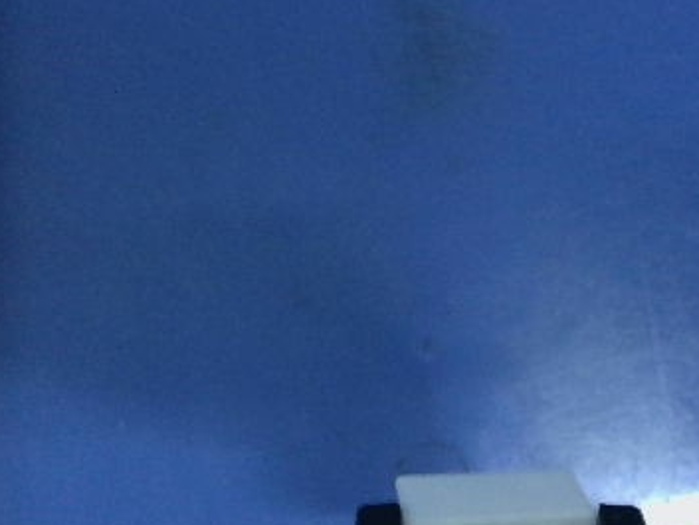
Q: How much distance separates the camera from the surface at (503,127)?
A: about 19.8 centimeters
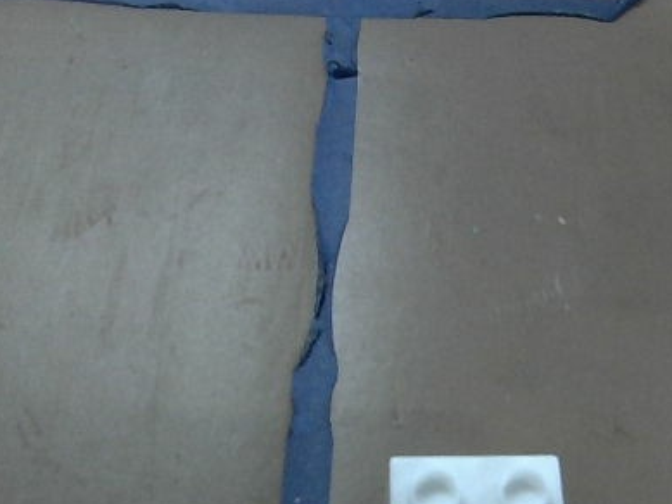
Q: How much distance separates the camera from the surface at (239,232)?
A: about 19.9 centimeters
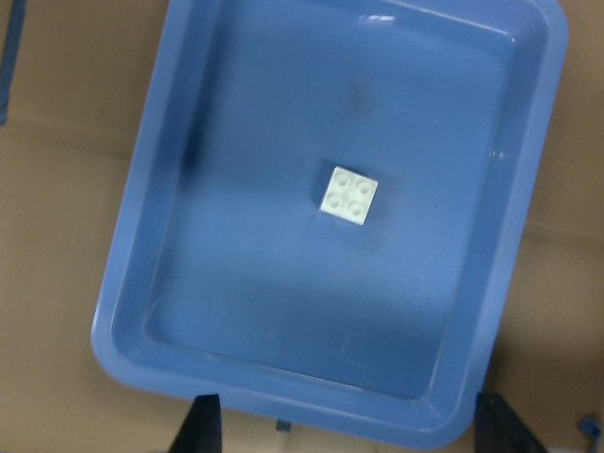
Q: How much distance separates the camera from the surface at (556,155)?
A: about 37.3 centimeters
